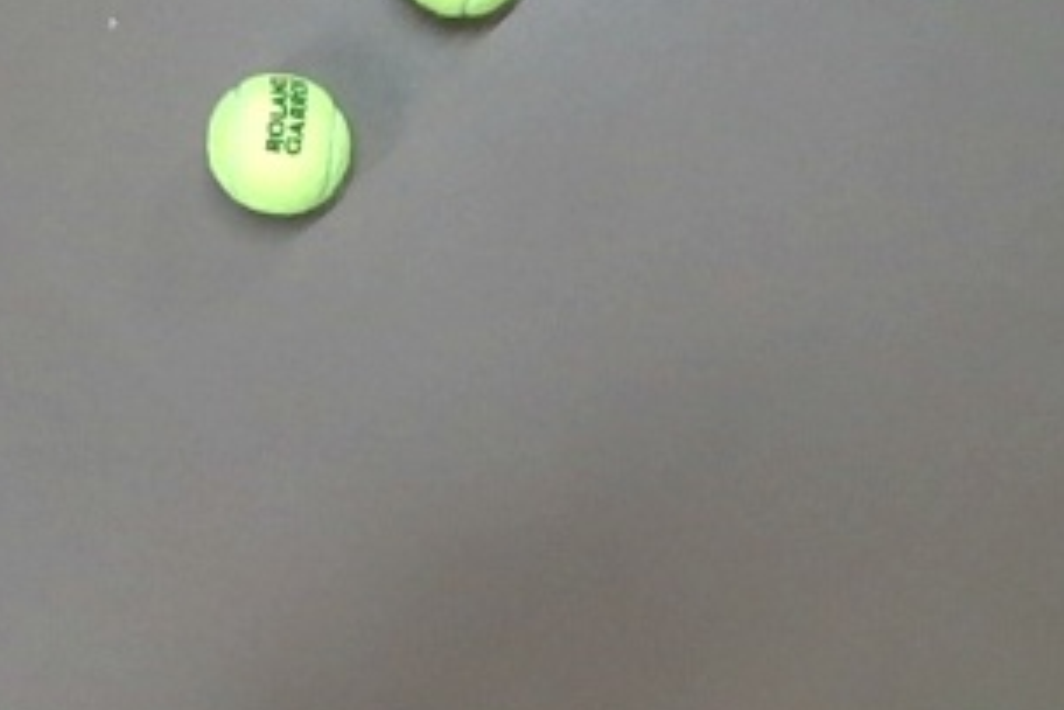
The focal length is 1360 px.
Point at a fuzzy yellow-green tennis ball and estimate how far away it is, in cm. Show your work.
Location: (278, 141)
Edges: (208, 136), (350, 154)
Size in the image = √((350 − 208)² + (154 − 136)²) = 143 px
Real size ≈ 6.8 cm
Depth = focal length × real size ÷ size in the image = 1360 × 6.8 ÷ 143 = 64.7 cm
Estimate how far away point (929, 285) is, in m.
0.692
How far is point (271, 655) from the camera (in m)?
0.734
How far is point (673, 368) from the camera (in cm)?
70.3
